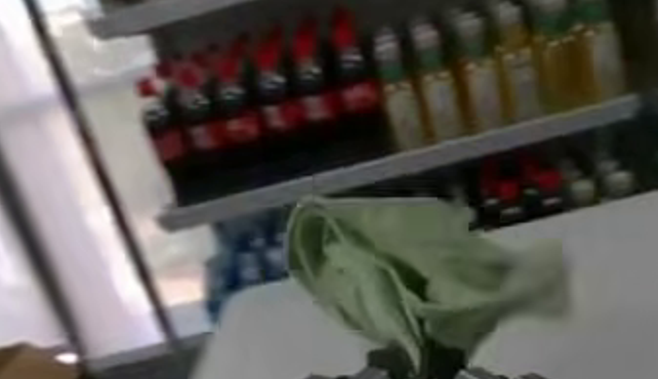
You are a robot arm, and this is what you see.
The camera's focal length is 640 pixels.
Comparing how far pixel <475, 86> and pixel <260, 233> are from the camera, the farther is pixel <260, 233>.
Of pixel <430, 163> and pixel <573, 225>, the one with the larger depth is pixel <430, 163>.
Pixel <172, 170> sits 1196 millimetres from the camera.
Seen from the camera, pixel <110, 200> lies at a depth of 1113 millimetres.
From where the picture was taken, pixel <168, 0> is about 1085 millimetres away.
